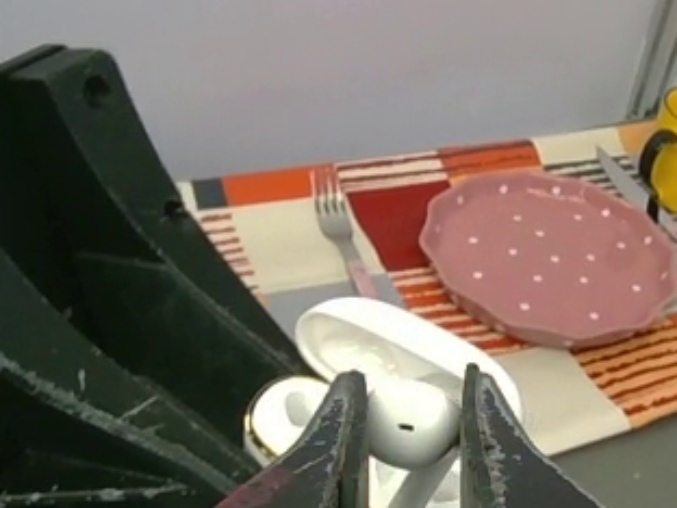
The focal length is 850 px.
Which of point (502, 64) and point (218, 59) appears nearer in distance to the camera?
point (218, 59)

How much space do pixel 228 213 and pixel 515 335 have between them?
0.236 meters

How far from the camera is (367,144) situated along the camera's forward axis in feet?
2.532

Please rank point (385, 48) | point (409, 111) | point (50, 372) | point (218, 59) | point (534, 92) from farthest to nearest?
point (534, 92) > point (409, 111) > point (385, 48) > point (218, 59) > point (50, 372)

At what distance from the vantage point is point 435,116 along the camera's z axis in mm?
786

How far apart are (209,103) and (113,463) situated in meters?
0.529

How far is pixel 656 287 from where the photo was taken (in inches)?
24.08

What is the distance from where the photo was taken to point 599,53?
0.828 m

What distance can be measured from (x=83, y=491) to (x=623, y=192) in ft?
2.041

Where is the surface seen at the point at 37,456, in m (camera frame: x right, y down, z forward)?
(-0.064, 0.044, 0.191)

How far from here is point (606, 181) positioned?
2.399 ft

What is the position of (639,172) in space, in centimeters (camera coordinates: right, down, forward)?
(25.2, -6.9, 69.2)

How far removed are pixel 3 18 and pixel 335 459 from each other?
560 millimetres

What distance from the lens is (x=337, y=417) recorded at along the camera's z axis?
4.74 inches

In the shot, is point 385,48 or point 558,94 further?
point 558,94

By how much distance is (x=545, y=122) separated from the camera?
852 millimetres

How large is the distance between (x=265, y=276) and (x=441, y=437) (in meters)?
0.506

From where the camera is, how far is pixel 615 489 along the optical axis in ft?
1.593

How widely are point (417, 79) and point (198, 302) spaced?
0.588 m

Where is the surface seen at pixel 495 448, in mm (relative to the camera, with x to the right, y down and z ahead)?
(20, 24, 105)

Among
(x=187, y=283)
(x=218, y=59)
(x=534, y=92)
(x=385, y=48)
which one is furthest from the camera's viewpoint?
(x=534, y=92)

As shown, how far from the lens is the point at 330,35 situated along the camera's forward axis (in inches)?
27.21
